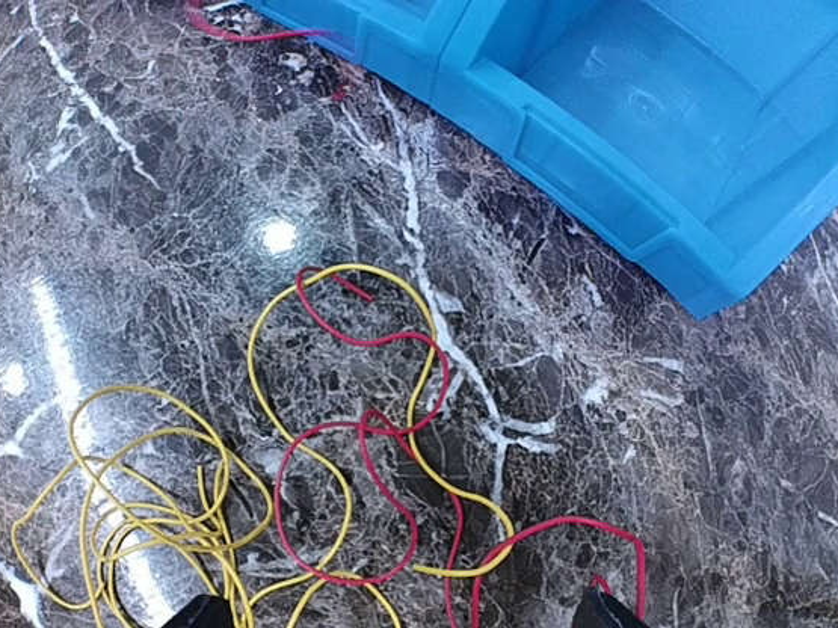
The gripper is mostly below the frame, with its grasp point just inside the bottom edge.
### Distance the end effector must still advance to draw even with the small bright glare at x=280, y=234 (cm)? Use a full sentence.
The approach depth from the fingertips to the small bright glare at x=280, y=234 is about 15.5 centimeters.

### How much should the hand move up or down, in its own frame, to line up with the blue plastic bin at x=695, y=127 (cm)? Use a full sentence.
In the end effector's frame, the vertical correction needed to align with the blue plastic bin at x=695, y=127 is 10.5 centimeters up.

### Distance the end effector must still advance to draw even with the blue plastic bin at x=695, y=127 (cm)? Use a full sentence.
The approach depth from the fingertips to the blue plastic bin at x=695, y=127 is about 22.6 centimeters.

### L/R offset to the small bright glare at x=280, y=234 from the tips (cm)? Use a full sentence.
Measured sideways from the fingers, the position of the small bright glare at x=280, y=234 is 5.3 centimeters to the left.

